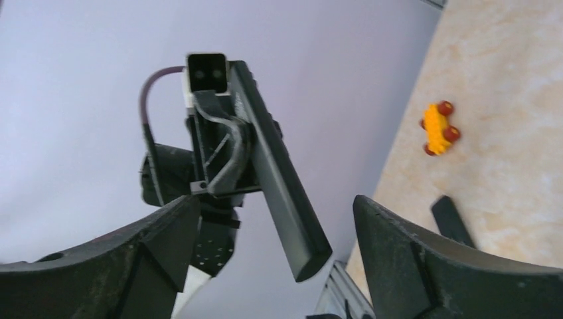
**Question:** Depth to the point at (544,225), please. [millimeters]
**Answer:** 323

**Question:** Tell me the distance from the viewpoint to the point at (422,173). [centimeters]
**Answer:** 55.4

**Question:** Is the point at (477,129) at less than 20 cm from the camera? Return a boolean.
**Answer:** False

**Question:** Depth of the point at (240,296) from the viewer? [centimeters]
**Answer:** 74.6

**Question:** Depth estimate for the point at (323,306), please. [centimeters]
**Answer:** 75.3

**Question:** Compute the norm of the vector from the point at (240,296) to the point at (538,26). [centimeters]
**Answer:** 80.1

